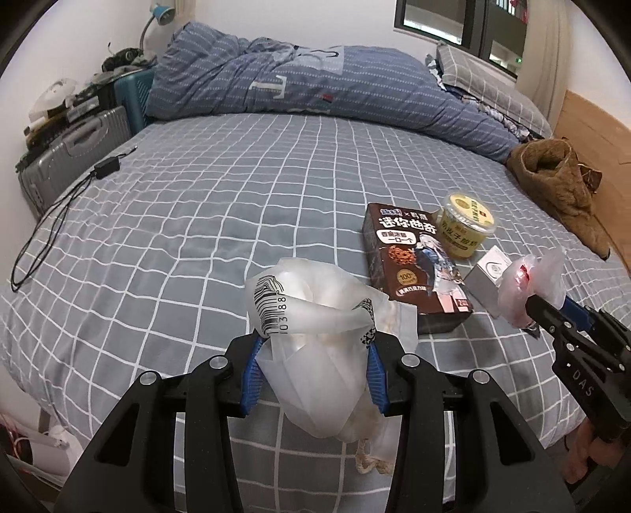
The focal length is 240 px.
### Give me the difference in range between the surface at <303, 131> and the brown cookie box at <414, 268>, the first being farther. [meters] A rough figure will do. Digits only.
0.40

### Give me the difference in range between the grey checked bed at <237, 205> and the frosted barcode bag at <316, 355>, the first being farther. [meters] A rough figure will do. Digits only.
0.25

### Give me the difference in range between the surface at <478, 171> and the surface at <204, 368>, the first being farther. [meters] A rough figure will do. Digits only.
0.52

### Give me the difference in range between the surface at <474, 83> and the surface at <452, 244>, the first being farther. [meters] A rough figure will do. Digits only.
0.32

### Give me the difference in range between the surface at <348, 450> and the surface at <293, 388>, the first being farther. [meters] A rough figure will do. Digits only.
0.06

### How far is the frosted barcode bag at <316, 355> from the grey checked bed at <237, 205>? [meters] A rough figure will do. Digits only.
0.30

